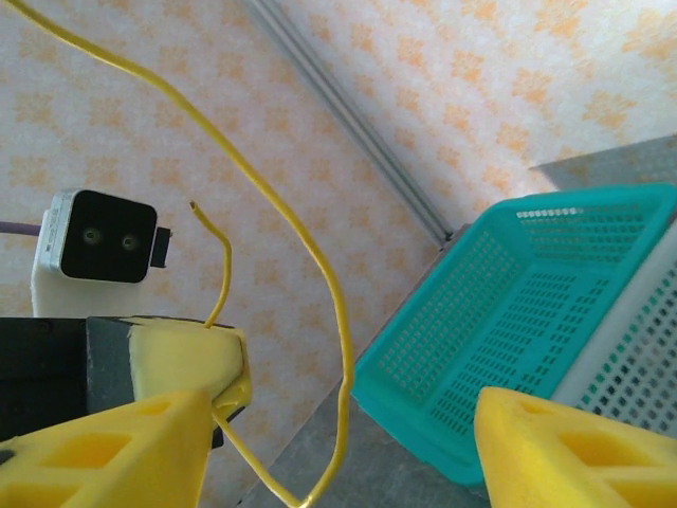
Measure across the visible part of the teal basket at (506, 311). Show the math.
Actual span: about 35.5 cm
Edges: (401, 443), (607, 187)
Span in pixels = sqrt((607 - 401)^2 + (443 - 187)^2) = 329 px
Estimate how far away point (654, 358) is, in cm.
33.7
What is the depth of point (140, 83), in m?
0.672
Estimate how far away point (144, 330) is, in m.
0.143
